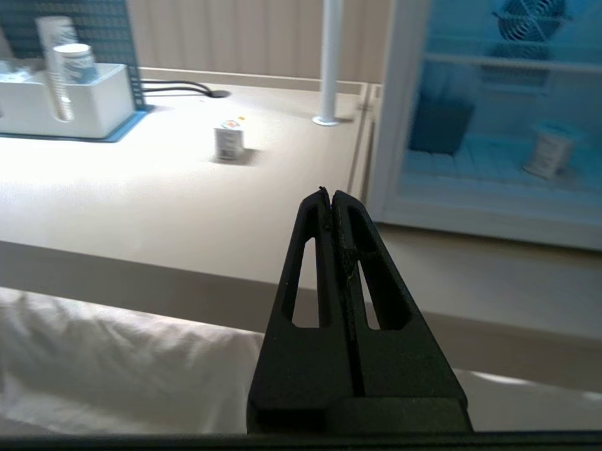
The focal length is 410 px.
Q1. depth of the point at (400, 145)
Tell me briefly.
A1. Close to 46.7 cm.

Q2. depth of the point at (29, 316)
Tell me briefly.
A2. Close to 83.9 cm.

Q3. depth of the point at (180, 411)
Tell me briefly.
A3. Close to 79.4 cm.

